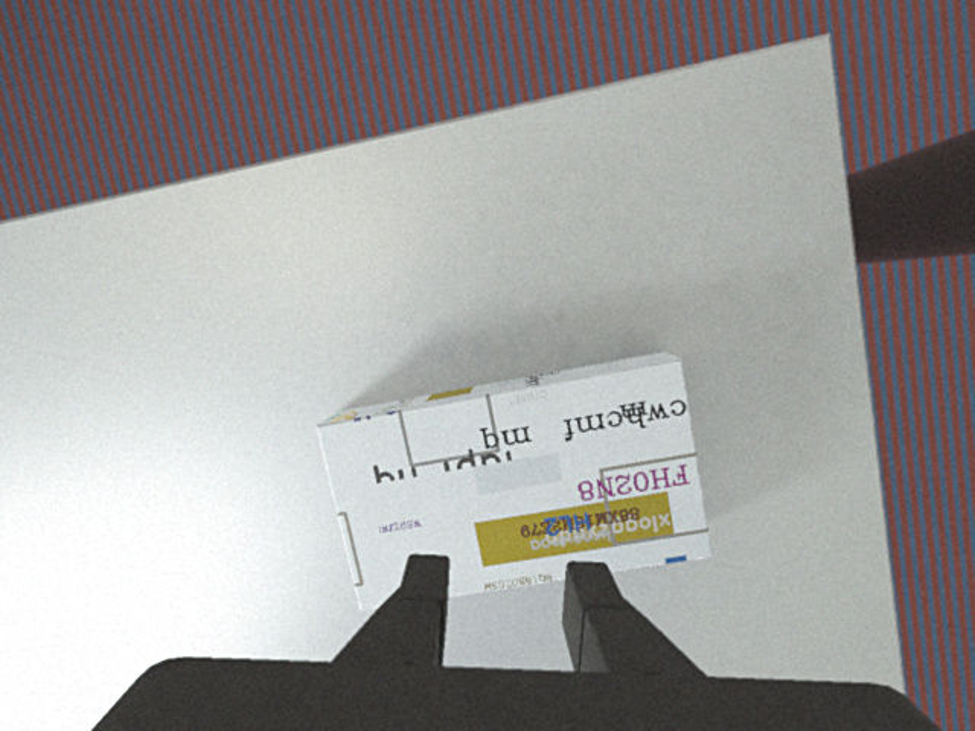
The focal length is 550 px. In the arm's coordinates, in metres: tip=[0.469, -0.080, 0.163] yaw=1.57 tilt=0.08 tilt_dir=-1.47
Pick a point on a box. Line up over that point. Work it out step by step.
Box: pixel (520, 478)
Going straight down, the gripper lands at: (513, 463)
Error right in the image: about 0.003 m
Error up in the image: about -0.006 m
Image right, in the arm's axes = (cos(yaw), sin(yaw)) = (cos(1.57), sin(1.57)) = (0.001, 1.000)
Image up, in the arm's axes = (-sin(yaw), cos(yaw)) = (-1.000, 0.001)
Move = error right * image right + error up * image up = 0.003 * (0.001, 1.000) + (-0.006) * (-1.000, 0.001) = (0.006, 0.003) m
Goal = tip + move = (0.469, -0.080) + (0.006, 0.003) = (0.475, -0.077) m
Distance to move = sqrt(0.006^2 + 0.003^2) = 0.007 m
Lined up to begin with (within 0.02 m)? 0.007 < 0.02, so yes
